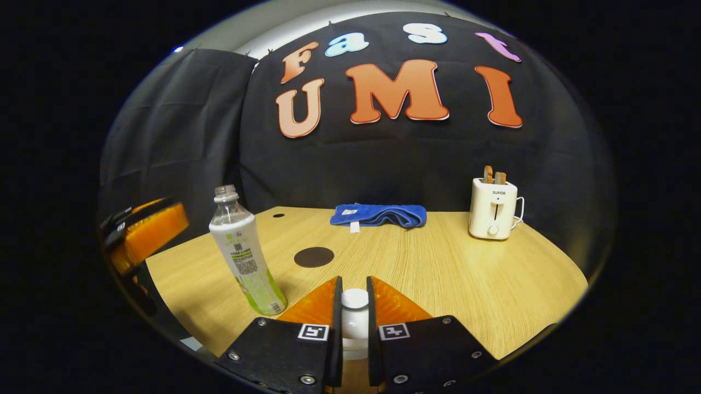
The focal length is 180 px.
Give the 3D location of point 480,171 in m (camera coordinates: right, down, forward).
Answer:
(0.439, -0.119, 0.475)

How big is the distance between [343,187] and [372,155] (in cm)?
19.1

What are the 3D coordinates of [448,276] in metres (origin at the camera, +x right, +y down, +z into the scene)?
(0.179, 0.158, 0.262)

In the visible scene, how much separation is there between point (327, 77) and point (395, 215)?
71.0 cm

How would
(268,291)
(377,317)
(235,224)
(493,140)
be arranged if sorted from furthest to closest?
(493,140), (268,291), (235,224), (377,317)

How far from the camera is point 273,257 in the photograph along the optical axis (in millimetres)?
389

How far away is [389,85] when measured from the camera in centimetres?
49.5

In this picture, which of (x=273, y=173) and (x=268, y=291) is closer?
(x=268, y=291)

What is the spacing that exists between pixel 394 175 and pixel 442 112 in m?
0.321

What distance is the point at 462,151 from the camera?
0.481 m

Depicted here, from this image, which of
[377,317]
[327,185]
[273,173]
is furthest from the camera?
[273,173]

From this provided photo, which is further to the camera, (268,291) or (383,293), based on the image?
(268,291)

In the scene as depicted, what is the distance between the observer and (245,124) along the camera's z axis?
823mm

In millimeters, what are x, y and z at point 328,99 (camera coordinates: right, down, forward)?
(-100, -482, 605)

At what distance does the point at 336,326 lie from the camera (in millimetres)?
76

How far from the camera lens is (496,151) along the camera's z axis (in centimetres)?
41.6

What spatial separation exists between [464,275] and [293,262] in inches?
14.40

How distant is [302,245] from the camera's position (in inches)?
17.74

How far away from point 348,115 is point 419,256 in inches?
23.40

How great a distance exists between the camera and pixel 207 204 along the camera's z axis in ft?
2.143

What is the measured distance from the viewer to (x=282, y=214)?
0.775 meters

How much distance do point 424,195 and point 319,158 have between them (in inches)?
17.73

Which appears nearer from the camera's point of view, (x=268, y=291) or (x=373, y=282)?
(x=373, y=282)
